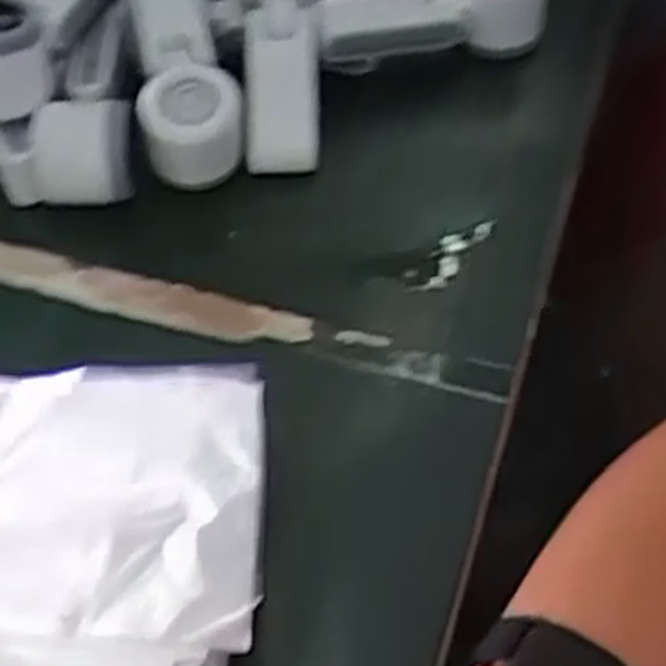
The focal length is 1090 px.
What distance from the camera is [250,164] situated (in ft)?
2.189

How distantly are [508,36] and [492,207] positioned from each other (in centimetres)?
13.7

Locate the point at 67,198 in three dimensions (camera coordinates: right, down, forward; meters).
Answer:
(-0.160, -0.081, 0.653)

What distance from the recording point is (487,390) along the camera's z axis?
0.579 m

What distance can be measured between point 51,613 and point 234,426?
0.121 m

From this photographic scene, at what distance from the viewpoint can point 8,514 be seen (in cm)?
45.3

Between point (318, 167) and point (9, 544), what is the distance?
0.324 m

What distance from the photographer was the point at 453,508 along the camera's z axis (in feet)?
1.795

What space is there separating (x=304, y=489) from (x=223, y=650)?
0.123m

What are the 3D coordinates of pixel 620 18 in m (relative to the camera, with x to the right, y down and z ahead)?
(0.202, -0.221, 0.793)

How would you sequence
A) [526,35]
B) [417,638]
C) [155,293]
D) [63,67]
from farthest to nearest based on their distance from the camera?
[526,35] → [63,67] → [155,293] → [417,638]

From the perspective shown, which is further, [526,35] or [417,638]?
[526,35]

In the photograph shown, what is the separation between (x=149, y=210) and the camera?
64.5 cm

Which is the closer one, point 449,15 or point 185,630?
point 185,630

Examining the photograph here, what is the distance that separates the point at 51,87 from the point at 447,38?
259 millimetres

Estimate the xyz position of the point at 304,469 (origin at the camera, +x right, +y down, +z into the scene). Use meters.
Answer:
(-0.015, 0.069, 0.549)

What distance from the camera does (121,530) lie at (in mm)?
454

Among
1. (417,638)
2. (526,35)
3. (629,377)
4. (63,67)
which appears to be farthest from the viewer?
(629,377)

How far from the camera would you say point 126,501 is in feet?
1.513

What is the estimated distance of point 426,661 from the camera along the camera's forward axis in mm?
510

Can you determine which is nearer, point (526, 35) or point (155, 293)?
point (155, 293)

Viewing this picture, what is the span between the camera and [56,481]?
18.32 inches

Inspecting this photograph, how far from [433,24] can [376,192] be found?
12.9 centimetres
